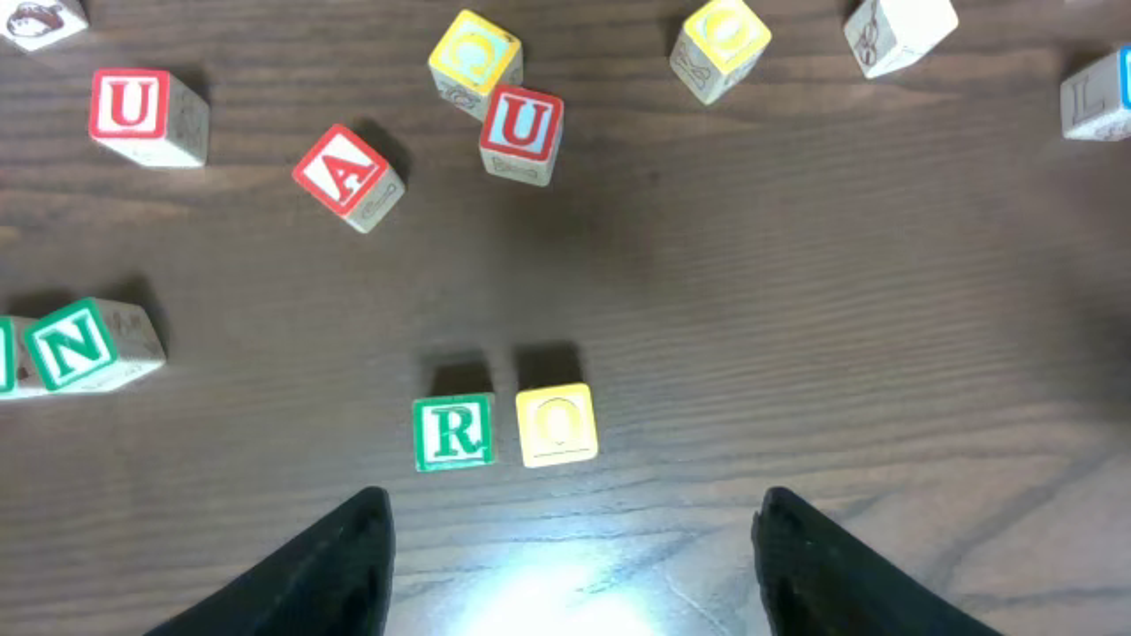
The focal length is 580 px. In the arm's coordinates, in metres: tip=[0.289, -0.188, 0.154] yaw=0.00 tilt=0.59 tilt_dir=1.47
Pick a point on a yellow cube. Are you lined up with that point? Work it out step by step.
Yellow cube: pixel (555, 408)
Spot straight below the gripper: (544, 448)
Error right in the image ~ 0.005 m
Error up in the image ~ 0.015 m
Image right, in the arm's axes = (cos(yaw), sin(yaw)) = (cos(0.00), sin(0.00)) = (1.000, 0.000)
Image up, in the arm's axes = (-sin(yaw), cos(yaw)) = (0.000, 1.000)
Move = error right * image right + error up * image up = 0.005 * (1.000, 0.000) + 0.015 * (0.000, 1.000) = (0.005, 0.015) m
Target = tip + move = (0.289, -0.188) + (0.005, 0.015) = (0.294, -0.173) m
Length of the move = sqrt(0.005**2 + 0.015**2) = 0.016 m
Lined up (within 0.02 m)? 0.016 < 0.02, so yes
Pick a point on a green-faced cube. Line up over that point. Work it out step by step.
Green-faced cube: pixel (449, 417)
Spot straight below the gripper: (544, 448)
Error right in the image ~ -0.037 m
Error up in the image ~ 0.012 m
Image right, in the arm's axes = (cos(yaw), sin(yaw)) = (cos(0.00), sin(0.00)) = (1.000, 0.000)
Image up, in the arm's axes = (-sin(yaw), cos(yaw)) = (0.000, 1.000)
Move = error right * image right + error up * image up = -0.037 * (1.000, 0.000) + 0.012 * (0.000, 1.000) = (-0.037, 0.012) m
Target = tip + move = (0.289, -0.188) + (-0.037, 0.012) = (0.252, -0.176) m
Length of the move = sqrt((-0.037)**2 + 0.012**2) = 0.039 m
Lined up before the move (within 0.02 m)? 0.039 >= 0.02, so no
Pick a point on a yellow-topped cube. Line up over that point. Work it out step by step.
Yellow-topped cube: pixel (725, 36)
Spot straight below the gripper: (544, 448)
Error right in the image ~ 0.076 m
Error up in the image ~ 0.174 m
Image right, in the arm's axes = (cos(yaw), sin(yaw)) = (cos(0.00), sin(0.00)) = (1.000, 0.000)
Image up, in the arm's axes = (-sin(yaw), cos(yaw)) = (0.000, 1.000)
Move = error right * image right + error up * image up = 0.076 * (1.000, 0.000) + 0.174 * (0.000, 1.000) = (0.076, 0.174) m
Target = tip + move = (0.289, -0.188) + (0.076, 0.174) = (0.365, -0.014) m
Length of the move = sqrt(0.076**2 + 0.174**2) = 0.190 m
Lined up before the move (within 0.02 m)? 0.190 >= 0.02, so no
